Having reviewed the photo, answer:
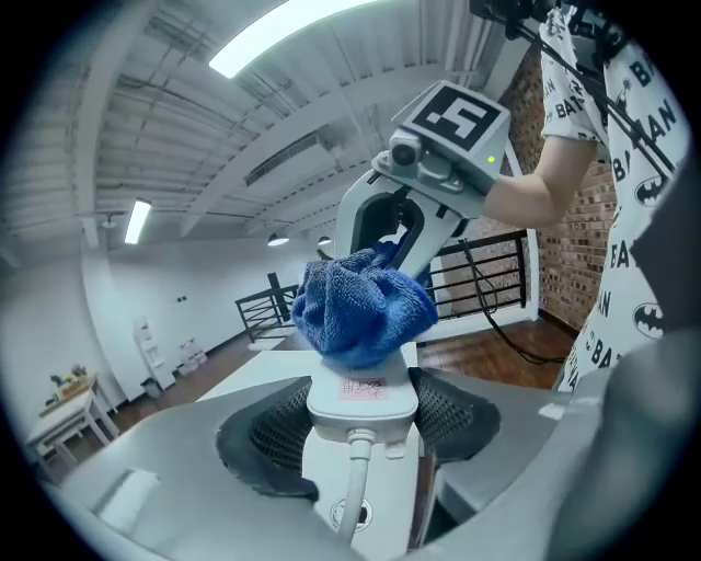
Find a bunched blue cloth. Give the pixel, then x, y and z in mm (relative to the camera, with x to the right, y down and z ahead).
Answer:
(362, 307), at (4, 14, 91)

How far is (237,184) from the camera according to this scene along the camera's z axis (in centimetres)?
234.1

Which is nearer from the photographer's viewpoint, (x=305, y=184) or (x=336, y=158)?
(x=336, y=158)

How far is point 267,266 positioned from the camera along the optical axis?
4899 millimetres

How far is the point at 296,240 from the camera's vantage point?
17.818ft

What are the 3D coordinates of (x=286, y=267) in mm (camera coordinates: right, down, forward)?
(-2261, -493, 5207)

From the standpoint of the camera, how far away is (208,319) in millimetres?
2990

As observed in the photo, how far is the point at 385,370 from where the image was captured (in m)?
0.088

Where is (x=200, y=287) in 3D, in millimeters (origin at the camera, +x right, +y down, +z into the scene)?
(-3510, 110, 2961)

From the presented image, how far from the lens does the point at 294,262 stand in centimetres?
536.4

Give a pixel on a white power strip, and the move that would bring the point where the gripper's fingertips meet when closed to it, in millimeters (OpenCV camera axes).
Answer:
(362, 422), offset (-5, 9, -49)

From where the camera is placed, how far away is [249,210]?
3.539m

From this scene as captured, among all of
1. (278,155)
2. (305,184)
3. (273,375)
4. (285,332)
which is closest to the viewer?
(273,375)

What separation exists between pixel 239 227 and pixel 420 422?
560.5cm

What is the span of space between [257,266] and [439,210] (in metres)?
5.441

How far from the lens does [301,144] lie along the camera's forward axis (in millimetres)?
1792

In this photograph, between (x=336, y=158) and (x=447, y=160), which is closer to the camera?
(x=447, y=160)

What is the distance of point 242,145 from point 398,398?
2.837 m

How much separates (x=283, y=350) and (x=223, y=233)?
15.095ft
